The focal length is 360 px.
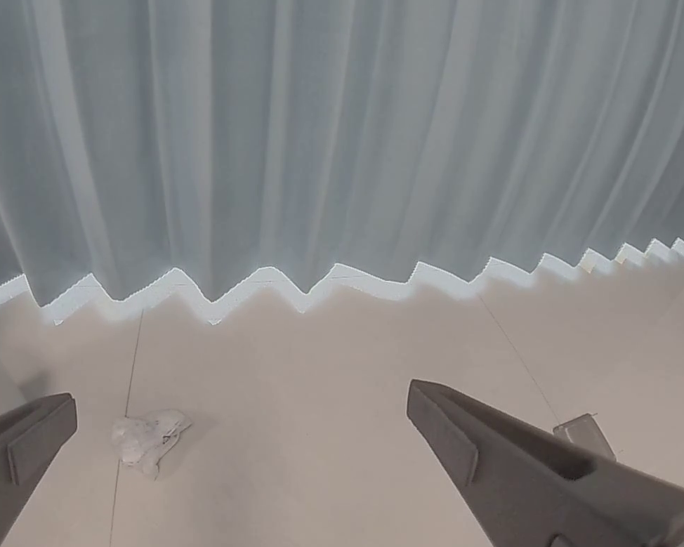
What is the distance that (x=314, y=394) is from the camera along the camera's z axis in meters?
0.65

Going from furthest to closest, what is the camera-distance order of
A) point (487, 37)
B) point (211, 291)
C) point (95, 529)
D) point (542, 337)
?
point (542, 337), point (211, 291), point (487, 37), point (95, 529)

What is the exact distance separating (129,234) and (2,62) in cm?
38.5

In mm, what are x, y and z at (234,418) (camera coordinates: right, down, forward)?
(-173, 251, 588)

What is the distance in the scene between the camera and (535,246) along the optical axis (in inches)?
35.68

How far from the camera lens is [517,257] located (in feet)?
3.04

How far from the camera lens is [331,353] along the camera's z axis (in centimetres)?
72.3

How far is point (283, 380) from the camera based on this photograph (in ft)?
2.17

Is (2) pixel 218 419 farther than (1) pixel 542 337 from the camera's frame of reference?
No

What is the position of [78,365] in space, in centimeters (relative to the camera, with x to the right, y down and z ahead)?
(-48.5, 19.3, 57.1)

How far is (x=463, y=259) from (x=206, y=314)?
23.41 inches

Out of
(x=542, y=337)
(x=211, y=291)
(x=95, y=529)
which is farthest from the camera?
(x=542, y=337)

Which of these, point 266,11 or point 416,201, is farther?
point 416,201

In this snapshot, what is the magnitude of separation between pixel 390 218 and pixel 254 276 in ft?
1.10

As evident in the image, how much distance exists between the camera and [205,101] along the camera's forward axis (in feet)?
1.50

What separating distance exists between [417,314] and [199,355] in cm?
47.2

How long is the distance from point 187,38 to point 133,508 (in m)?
0.69

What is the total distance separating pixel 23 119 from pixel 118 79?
195 millimetres

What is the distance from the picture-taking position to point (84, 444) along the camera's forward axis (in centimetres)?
48.0

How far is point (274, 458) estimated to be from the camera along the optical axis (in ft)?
1.82

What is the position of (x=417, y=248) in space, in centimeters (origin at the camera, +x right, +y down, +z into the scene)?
(16.4, -5.0, 80.2)

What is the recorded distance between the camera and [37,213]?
1.694 feet

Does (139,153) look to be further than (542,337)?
No
